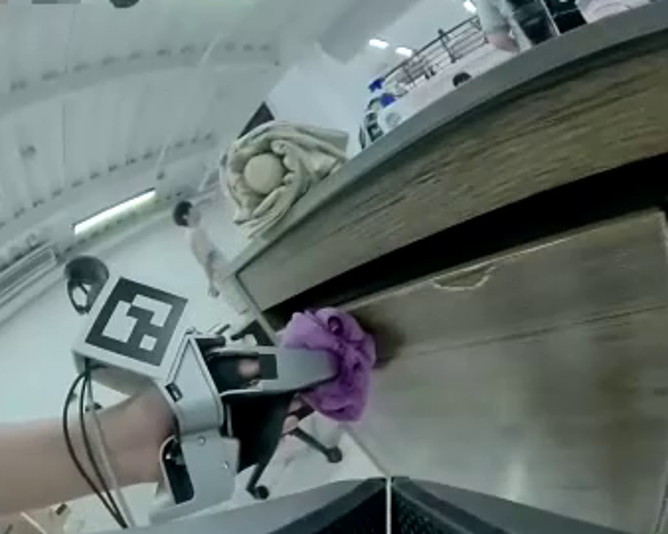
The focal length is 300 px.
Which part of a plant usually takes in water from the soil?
The roots
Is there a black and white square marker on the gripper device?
Yes, there is one.
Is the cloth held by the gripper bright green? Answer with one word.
No
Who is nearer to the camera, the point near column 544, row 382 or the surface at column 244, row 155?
The point near column 544, row 382.
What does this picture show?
A hand-held gripper presses a crumpled purple cloth against a piece of wooden furniture in a bright indoor space, with a rolled beige cloth resting on top of the furniture.
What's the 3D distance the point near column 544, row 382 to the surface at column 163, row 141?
4555 mm.
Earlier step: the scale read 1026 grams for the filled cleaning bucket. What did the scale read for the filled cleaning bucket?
The scale read 1026 grams.
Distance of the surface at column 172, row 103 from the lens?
3140 mm.
